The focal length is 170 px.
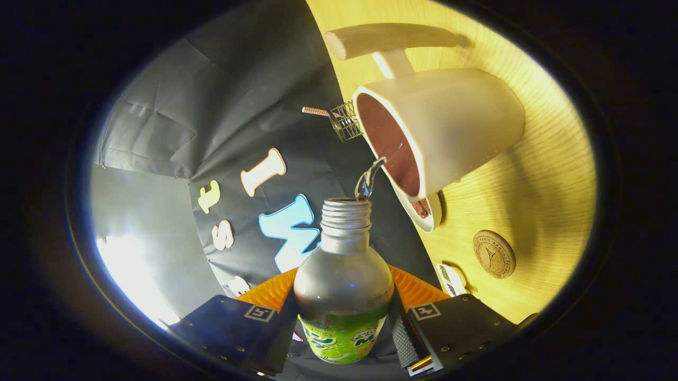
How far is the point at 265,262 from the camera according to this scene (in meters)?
0.70

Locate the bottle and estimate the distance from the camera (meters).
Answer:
(343, 286), 0.083 meters

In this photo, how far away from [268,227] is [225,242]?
371 mm

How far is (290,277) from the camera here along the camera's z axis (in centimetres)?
11.3

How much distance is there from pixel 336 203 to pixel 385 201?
0.54m

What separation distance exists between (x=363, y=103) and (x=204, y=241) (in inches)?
51.15

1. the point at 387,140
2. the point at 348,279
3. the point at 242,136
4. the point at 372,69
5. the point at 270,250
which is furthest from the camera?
the point at 242,136

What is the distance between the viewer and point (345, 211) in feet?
0.31

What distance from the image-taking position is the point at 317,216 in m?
0.67

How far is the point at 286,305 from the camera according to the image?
0.08 meters

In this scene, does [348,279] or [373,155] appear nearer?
[348,279]

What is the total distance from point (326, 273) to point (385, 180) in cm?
57.8

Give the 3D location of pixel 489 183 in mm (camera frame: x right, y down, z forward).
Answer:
(148, -16, 131)

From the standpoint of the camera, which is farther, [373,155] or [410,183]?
[373,155]

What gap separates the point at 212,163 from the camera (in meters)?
0.87

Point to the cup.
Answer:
(450,127)

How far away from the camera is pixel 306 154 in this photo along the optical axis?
719 mm

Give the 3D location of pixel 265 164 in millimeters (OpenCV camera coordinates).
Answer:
(-382, -181, 772)

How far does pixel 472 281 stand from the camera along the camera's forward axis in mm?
221
